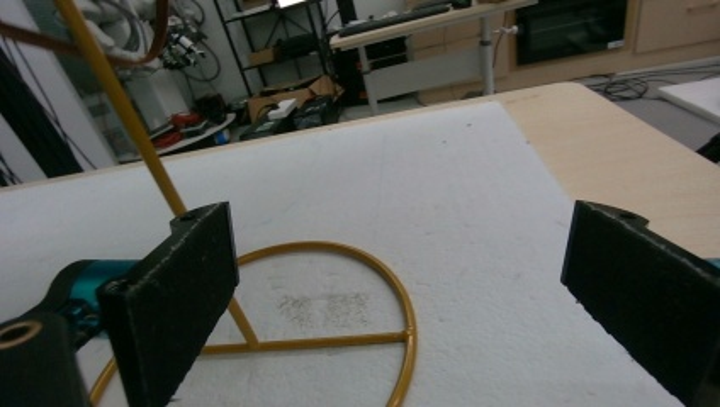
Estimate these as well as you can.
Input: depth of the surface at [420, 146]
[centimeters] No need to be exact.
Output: 41 cm
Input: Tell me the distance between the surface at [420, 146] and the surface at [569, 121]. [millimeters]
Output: 180 mm
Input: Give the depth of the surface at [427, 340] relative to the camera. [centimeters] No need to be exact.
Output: 19 cm
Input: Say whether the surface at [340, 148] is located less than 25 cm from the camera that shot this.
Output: no
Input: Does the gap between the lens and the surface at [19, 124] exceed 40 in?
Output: yes
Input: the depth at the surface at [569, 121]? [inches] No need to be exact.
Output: 17 in
